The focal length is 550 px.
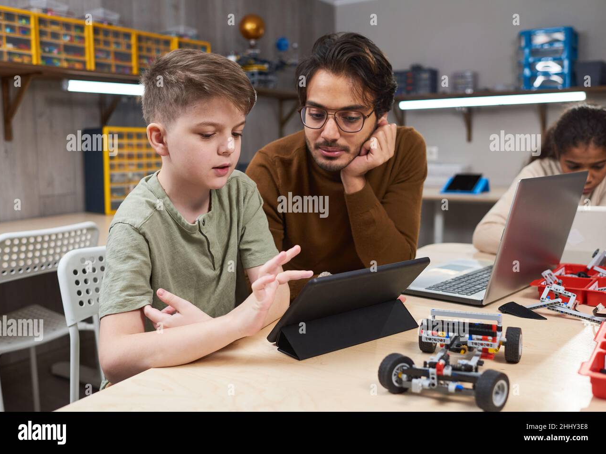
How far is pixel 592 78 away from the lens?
10.9 ft

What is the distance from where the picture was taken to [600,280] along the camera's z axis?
1.12 metres

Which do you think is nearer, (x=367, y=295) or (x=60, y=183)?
(x=367, y=295)

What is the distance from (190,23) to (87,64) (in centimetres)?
99

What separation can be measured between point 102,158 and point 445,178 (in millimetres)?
2325

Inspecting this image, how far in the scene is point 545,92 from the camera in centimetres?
331

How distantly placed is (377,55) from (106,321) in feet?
3.03

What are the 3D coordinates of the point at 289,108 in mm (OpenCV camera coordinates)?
(-103, -898, 4156)

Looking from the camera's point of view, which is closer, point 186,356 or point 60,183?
point 186,356

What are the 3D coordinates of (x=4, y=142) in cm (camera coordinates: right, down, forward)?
(-137, -39, 251)

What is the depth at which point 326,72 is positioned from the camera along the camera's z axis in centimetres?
131

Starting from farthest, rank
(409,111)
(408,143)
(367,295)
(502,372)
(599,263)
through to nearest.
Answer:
(409,111) > (408,143) > (599,263) > (367,295) > (502,372)

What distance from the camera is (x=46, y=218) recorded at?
265 cm

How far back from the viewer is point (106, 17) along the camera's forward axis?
2.72 metres

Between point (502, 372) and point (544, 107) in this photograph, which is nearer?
point (502, 372)

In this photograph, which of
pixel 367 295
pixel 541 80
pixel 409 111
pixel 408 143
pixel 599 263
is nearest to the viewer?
pixel 367 295

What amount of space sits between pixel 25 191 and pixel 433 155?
9.51ft

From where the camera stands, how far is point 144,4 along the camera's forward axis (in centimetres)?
307

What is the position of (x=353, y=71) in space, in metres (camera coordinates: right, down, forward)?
(0.12, -0.37, 1.31)

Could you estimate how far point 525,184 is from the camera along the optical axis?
0.99 m

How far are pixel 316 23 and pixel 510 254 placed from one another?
379 centimetres

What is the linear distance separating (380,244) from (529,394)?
0.69 metres

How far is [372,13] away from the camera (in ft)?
14.6
